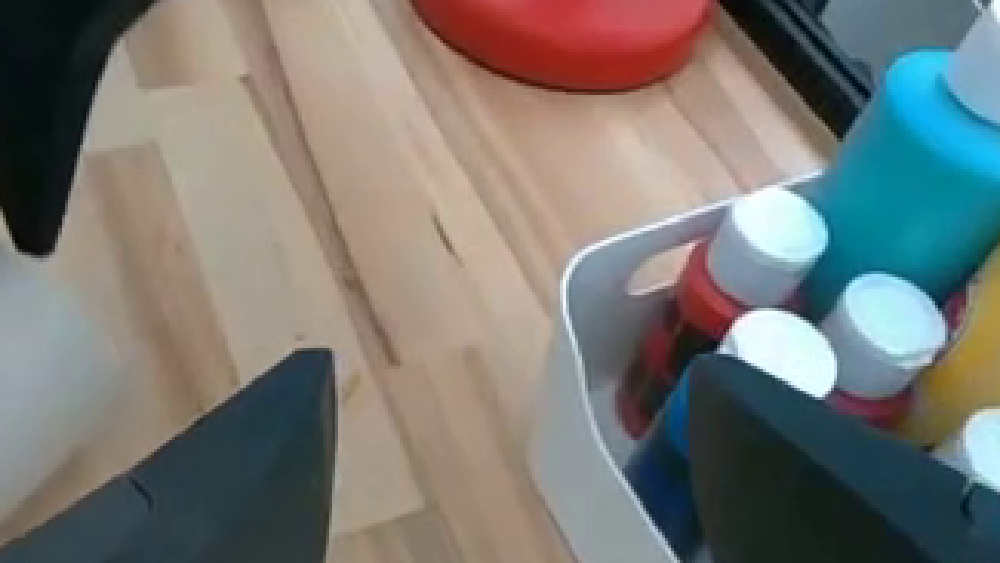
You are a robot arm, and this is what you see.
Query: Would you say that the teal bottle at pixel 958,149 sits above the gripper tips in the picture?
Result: Yes.
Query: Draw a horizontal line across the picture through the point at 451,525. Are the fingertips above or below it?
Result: In the picture, the fingertips are above the point at 451,525.
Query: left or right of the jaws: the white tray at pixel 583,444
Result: Right!
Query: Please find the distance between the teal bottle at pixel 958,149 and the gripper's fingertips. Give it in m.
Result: About 0.181 m.
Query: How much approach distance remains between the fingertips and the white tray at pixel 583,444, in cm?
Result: I'd say 14.5 cm.
